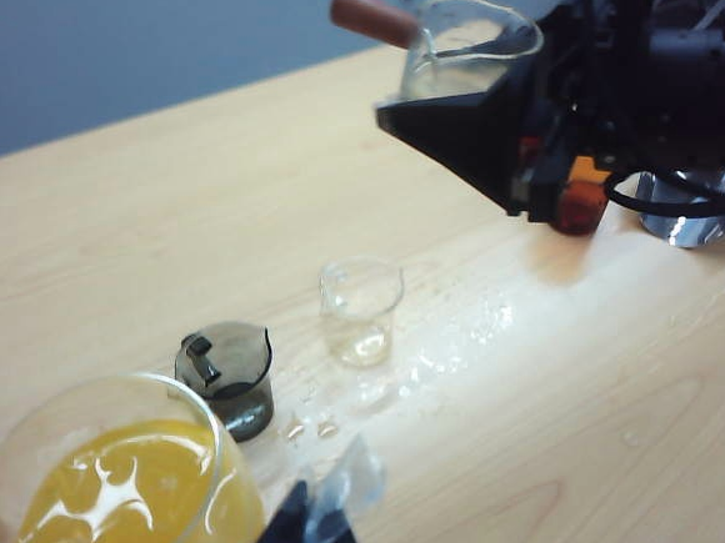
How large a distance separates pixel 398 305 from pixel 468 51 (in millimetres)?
247

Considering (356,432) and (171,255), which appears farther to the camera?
(171,255)

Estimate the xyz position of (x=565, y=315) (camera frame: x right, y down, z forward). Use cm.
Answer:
(16.7, 3.6, 46.5)

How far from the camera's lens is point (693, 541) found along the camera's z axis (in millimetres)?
339

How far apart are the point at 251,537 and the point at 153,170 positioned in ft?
1.619

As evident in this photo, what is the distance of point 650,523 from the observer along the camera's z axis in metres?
0.346

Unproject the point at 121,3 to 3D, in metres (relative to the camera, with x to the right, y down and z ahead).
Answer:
(-0.658, -0.735, 1.574)

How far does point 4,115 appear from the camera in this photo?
1.577 m

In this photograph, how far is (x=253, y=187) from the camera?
22.76 inches

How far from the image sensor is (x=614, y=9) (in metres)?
0.219

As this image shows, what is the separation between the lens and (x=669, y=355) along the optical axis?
0.437 meters

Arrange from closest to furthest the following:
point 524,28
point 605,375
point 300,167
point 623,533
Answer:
point 524,28, point 623,533, point 605,375, point 300,167

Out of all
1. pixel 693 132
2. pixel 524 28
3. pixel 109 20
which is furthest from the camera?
pixel 109 20

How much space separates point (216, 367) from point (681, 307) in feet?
1.236

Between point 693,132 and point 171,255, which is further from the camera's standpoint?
point 171,255

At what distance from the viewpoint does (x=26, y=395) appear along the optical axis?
406 millimetres

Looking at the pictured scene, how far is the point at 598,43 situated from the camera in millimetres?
226

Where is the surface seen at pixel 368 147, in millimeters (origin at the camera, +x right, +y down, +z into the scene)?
(6, -137, 631)

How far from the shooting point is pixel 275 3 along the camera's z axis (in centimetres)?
183.1

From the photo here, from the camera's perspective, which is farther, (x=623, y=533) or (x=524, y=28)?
(x=623, y=533)

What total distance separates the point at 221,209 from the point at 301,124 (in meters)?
0.171

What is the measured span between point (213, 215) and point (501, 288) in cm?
27.9

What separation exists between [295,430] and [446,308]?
0.160m
